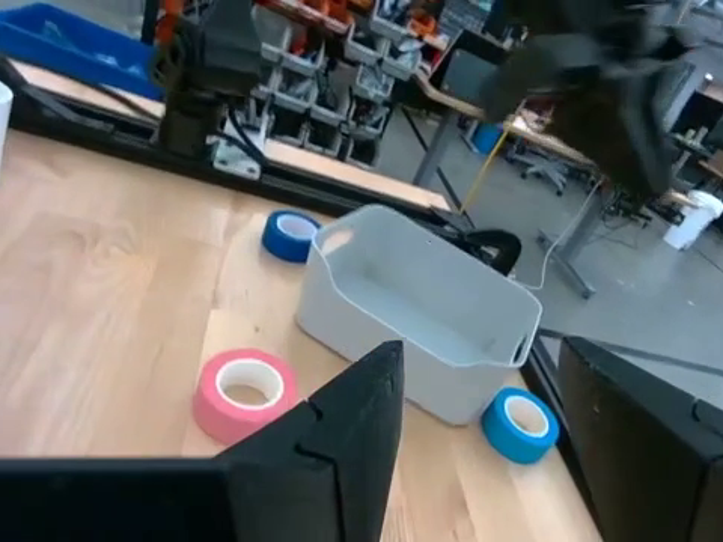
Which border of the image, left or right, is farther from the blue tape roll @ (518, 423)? left
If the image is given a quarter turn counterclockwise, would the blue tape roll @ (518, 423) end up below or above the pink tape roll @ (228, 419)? above
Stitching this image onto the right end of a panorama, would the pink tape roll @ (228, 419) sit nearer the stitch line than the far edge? yes
